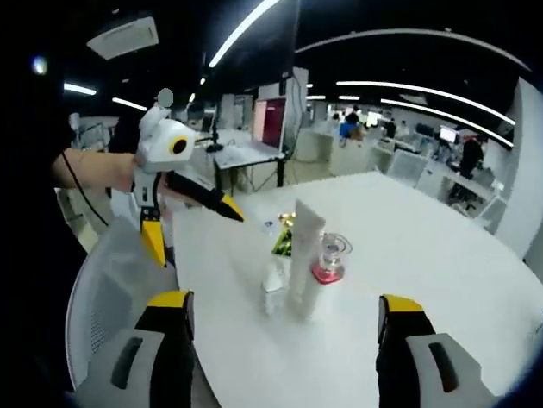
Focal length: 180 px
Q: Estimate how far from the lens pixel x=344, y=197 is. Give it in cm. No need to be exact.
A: The distance between the lens and pixel x=344, y=197 is 69 centimetres.
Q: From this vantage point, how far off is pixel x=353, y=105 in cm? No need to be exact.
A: The photo places pixel x=353, y=105 at a depth of 449 centimetres.
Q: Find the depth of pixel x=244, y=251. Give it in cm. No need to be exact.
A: Pixel x=244, y=251 sits 42 centimetres from the camera.
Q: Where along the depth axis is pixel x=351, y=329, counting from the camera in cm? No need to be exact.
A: The range from the camera to pixel x=351, y=329 is 23 centimetres.
